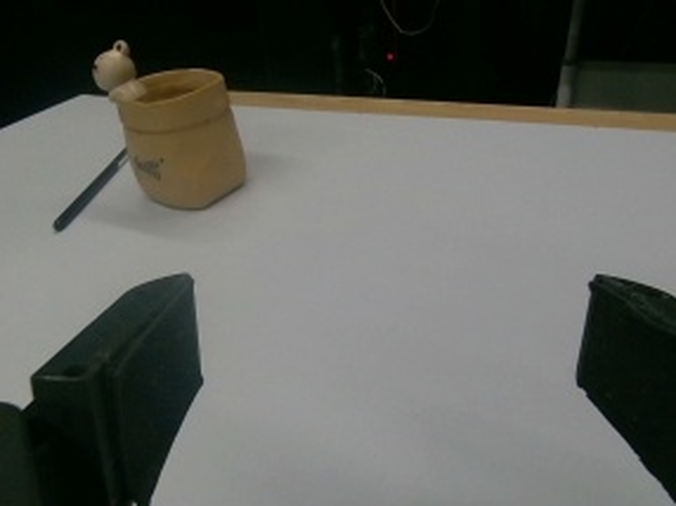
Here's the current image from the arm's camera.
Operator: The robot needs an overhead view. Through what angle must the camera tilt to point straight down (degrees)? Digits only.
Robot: 56
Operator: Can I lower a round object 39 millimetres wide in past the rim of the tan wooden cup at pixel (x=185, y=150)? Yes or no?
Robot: yes
